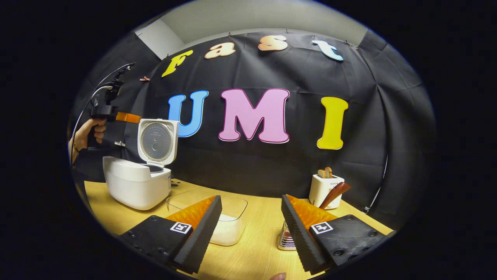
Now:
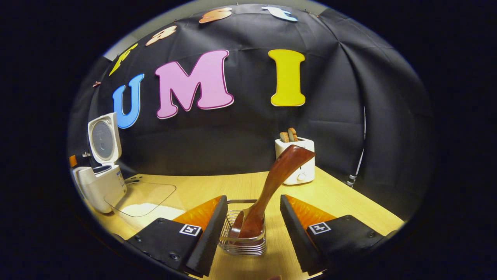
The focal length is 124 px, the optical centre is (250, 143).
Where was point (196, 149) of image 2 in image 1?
[247, 171]
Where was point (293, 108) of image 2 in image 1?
[332, 151]
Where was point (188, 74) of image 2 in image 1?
[253, 106]
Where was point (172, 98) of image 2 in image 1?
[236, 125]
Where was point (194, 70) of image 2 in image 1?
[259, 105]
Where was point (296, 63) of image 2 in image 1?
[341, 111]
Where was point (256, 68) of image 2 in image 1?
[310, 113]
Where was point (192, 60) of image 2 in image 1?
[257, 93]
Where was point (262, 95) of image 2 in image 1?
[311, 137]
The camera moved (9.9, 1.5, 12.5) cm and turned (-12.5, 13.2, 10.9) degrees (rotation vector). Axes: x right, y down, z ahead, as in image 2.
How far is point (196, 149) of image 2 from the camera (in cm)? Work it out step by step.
In image 1: (247, 171)
Lens distortion: too large to triangulate
Depth ≈ 52.8 cm
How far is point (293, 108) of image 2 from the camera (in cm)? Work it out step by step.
In image 1: (332, 151)
Lens distortion: too large to triangulate
Depth ≈ 50.5 cm
